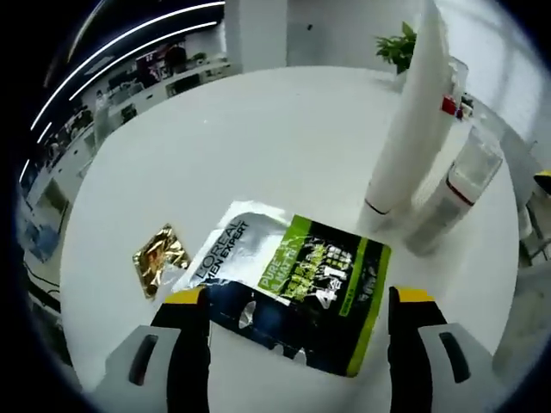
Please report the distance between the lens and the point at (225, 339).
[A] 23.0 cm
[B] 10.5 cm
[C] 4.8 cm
B
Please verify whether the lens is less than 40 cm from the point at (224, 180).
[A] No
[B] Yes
B
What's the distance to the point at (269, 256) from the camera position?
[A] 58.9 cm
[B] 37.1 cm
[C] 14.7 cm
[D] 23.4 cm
C
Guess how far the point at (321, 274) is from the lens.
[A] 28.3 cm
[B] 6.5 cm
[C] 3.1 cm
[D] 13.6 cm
D
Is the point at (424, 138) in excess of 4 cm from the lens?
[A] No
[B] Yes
B
